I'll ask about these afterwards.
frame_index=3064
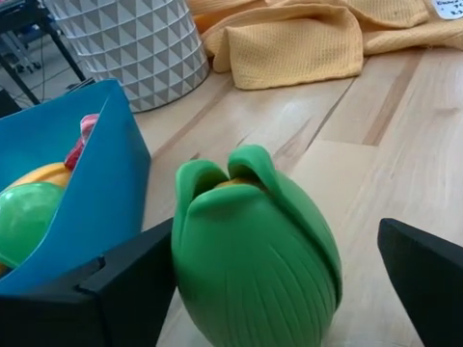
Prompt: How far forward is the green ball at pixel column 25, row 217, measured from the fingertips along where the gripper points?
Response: 5.4 centimeters

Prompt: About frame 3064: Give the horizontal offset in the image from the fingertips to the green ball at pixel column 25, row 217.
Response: 13.5 centimeters to the left

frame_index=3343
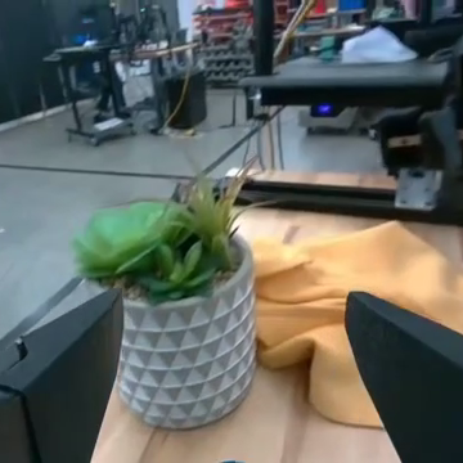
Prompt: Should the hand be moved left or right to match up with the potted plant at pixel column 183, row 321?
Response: left

